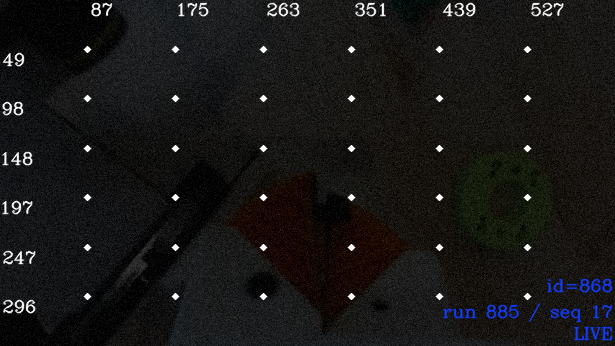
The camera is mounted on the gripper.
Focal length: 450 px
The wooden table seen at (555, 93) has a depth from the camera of 41.6 cm.
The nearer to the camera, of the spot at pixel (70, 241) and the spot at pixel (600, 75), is the spot at pixel (70, 241).
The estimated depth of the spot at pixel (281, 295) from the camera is 13.8 cm.
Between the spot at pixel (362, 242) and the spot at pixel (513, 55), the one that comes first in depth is the spot at pixel (362, 242).
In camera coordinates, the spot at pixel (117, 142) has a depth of 36.7 cm.
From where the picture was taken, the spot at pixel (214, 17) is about 37.2 cm away.
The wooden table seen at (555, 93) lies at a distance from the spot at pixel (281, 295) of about 38.4 cm.
